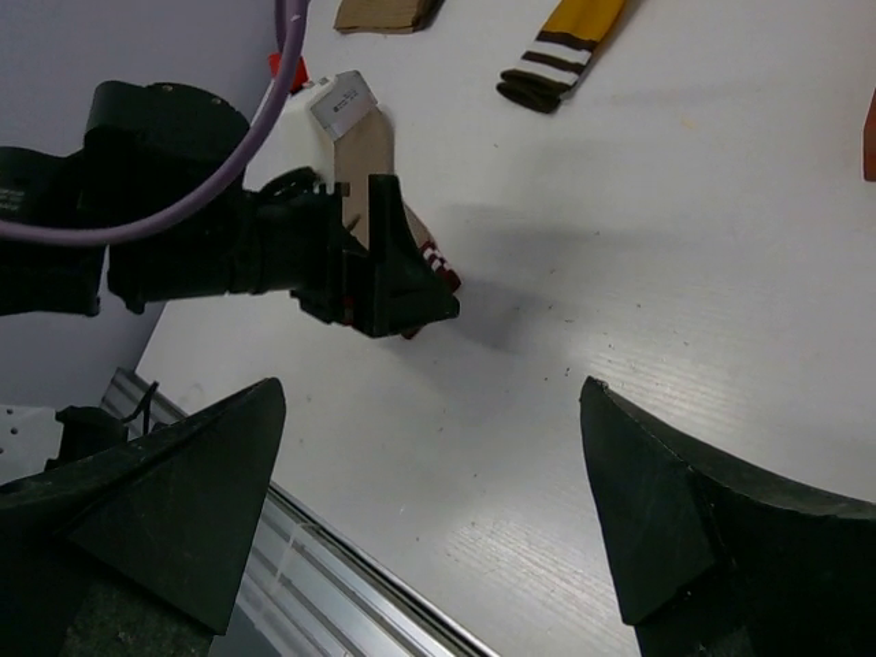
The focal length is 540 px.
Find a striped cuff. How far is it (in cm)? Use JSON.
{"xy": [552, 67], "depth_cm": 45.4}
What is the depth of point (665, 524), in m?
0.088
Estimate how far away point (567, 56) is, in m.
0.448
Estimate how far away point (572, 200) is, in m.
0.405
